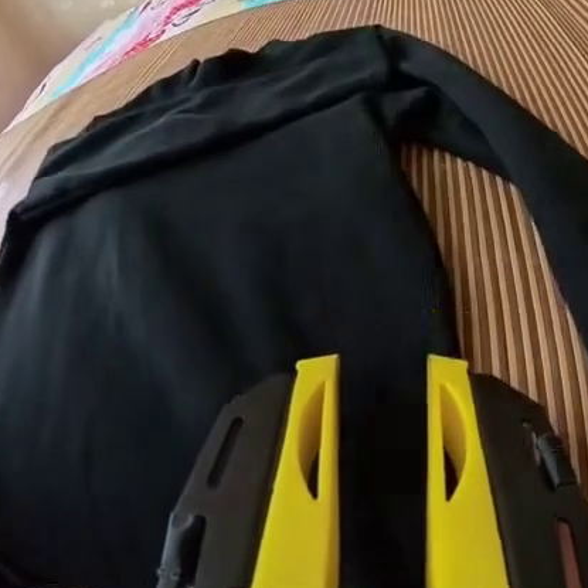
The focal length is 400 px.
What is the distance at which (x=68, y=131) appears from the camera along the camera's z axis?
707 millimetres

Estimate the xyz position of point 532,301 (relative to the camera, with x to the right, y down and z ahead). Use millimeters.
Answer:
(123, 0, 183)

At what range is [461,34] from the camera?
1.287 feet

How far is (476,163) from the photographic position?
246 mm

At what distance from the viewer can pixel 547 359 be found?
163 millimetres

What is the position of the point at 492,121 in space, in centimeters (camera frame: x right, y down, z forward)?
(12.1, -11.7, 22.7)

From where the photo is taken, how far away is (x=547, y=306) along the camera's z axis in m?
0.177

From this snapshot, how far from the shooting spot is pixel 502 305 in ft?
0.617

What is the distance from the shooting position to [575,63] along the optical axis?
0.993ft

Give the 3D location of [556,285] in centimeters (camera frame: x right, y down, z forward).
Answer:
(13.8, -1.0, 18.2)

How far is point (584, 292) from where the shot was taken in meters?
0.159

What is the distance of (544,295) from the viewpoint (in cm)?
18.1
